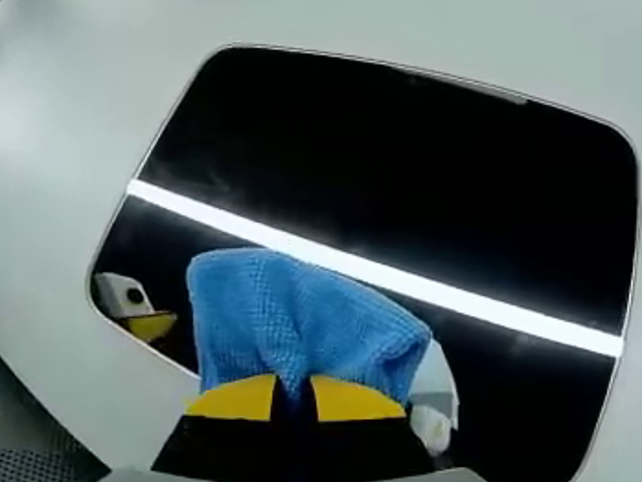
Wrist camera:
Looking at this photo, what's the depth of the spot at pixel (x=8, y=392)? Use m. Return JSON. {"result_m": 0.172}
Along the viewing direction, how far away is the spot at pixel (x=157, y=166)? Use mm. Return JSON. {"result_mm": 180}
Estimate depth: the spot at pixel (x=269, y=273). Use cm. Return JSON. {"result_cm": 12.7}
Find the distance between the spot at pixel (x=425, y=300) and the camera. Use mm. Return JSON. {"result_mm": 136}
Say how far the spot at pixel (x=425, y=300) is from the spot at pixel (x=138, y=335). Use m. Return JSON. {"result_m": 0.119}
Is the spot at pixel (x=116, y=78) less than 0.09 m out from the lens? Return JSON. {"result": false}
